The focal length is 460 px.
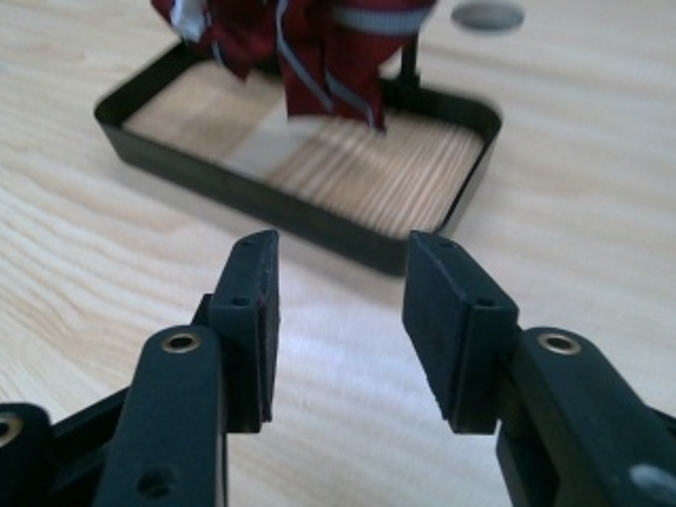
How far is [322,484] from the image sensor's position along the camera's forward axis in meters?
0.16

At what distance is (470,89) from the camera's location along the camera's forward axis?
0.28 meters

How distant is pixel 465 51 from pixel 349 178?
0.14 metres

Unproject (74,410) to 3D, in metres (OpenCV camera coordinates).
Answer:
(-0.103, 0.062, 0.172)

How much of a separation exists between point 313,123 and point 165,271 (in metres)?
0.11

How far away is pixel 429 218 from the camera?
21.1 cm

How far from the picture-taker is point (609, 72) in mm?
283

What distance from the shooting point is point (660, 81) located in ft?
0.90

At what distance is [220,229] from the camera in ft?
0.73

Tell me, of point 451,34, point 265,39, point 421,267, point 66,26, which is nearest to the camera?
point 421,267

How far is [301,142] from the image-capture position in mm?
244

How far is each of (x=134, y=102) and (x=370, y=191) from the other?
15.4 centimetres

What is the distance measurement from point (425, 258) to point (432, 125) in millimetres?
170

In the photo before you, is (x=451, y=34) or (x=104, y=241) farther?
(x=451, y=34)

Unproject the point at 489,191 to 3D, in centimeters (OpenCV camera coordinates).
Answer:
(7.4, -3.1, 23.1)

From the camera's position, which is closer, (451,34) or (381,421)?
(381,421)

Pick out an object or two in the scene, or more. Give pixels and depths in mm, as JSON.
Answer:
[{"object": "black tray", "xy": [282, 205], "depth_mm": 203}]

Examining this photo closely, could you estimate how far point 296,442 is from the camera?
0.16 m
